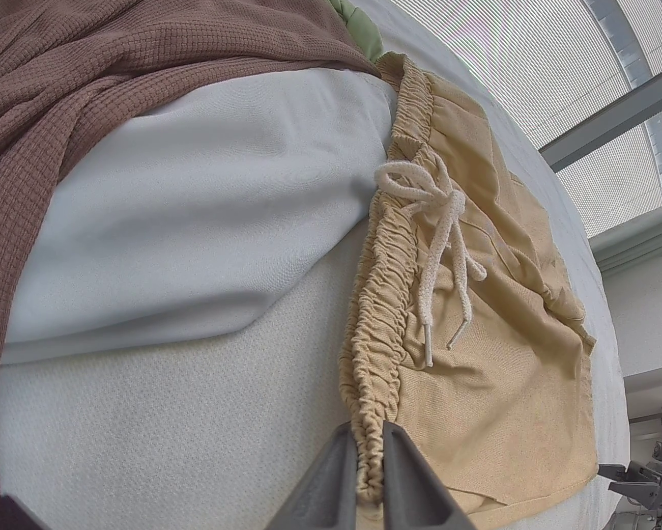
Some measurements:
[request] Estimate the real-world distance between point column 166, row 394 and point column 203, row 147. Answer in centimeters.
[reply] 8.2
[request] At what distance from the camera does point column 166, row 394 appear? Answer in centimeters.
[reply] 7.4
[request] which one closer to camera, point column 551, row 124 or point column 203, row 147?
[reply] point column 203, row 147
